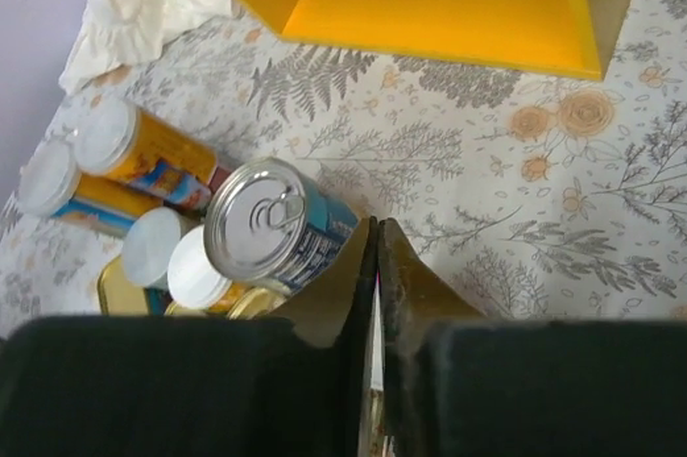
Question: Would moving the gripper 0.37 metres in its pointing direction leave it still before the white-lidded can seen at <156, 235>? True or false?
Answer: False

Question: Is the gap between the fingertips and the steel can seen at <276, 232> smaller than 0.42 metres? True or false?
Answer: True

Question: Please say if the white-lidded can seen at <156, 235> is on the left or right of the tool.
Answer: Left

